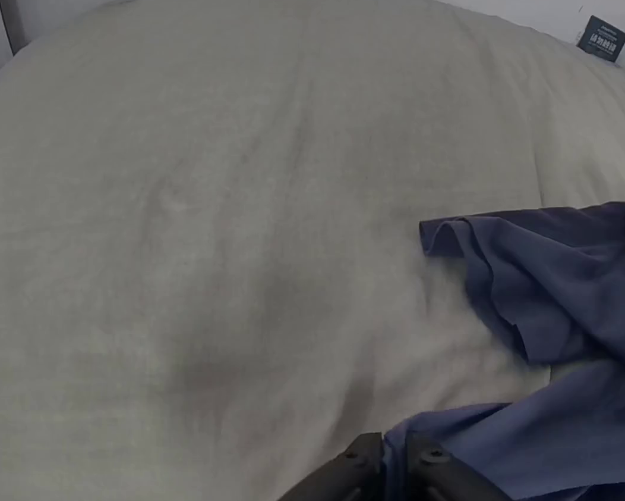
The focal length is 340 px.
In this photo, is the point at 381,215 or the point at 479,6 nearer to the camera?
the point at 381,215

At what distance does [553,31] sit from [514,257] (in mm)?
1064

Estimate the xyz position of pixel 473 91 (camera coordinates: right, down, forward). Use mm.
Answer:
(170, -187, 330)

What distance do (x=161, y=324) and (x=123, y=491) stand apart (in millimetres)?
93

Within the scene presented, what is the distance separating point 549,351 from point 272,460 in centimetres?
16.2

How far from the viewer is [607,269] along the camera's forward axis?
16.6 centimetres

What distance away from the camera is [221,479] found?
0.134 m

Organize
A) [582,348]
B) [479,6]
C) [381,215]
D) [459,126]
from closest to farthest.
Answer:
[582,348] < [381,215] < [459,126] < [479,6]

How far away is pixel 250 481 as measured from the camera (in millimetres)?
134

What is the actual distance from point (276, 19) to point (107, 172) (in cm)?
36.5

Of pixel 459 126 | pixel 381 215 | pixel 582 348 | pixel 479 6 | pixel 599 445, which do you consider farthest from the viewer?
pixel 479 6

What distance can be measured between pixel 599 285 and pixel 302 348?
0.185m

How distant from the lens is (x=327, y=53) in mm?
369

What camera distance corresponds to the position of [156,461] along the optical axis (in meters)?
0.139

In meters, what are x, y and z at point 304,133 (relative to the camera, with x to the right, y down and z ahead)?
(-0.009, -0.094, 0.268)

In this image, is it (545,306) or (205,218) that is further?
(205,218)

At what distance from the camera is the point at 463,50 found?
41.9cm

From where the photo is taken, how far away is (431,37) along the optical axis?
440 millimetres

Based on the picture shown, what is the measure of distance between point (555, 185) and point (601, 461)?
0.772 feet

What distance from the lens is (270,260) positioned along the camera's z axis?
0.200 metres

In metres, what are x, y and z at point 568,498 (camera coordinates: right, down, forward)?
(0.117, 0.118, 0.098)

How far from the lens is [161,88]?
0.326 metres
